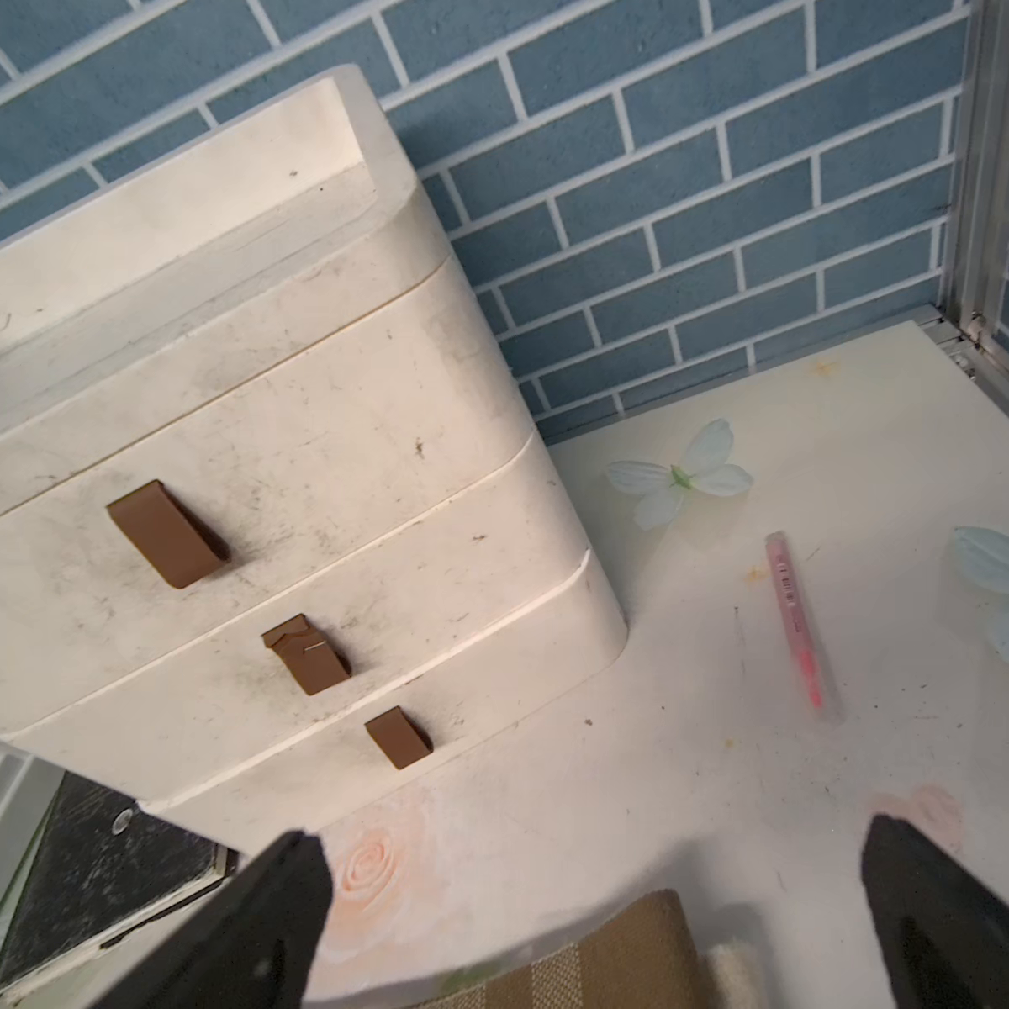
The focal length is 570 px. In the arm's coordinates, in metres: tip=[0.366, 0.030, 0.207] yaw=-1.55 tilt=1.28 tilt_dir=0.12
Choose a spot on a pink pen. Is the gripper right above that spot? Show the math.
Pink pen: at (795, 619)
Going straight down, the gripper lands: below the picture
Offset right in the picture ≈ 0.061 m
Offset up in the picture ≈ 0.164 m
Picture right, in the arm's axes = (cos(yaw), sin(yaw)) = (cos(-1.55), sin(-1.55)) = (0.021, -1.000)
Picture up, in the arm's axes = (-sin(yaw), cos(yaw)) = (1.000, 0.021)
Move = offset right * picture right + offset up * picture up = 0.061 * (0.021, -1.000) + 0.164 * (1.000, 0.021) = (0.165, -0.058) m
Goal = tip + move = (0.366, 0.030) + (0.165, -0.058) = (0.531, -0.028) m
Distance to move = sqrt(0.165^2 + (-0.058)^2) = 0.175 m
Lined up (within 0.02 m)? 0.175 >= 0.02, so no
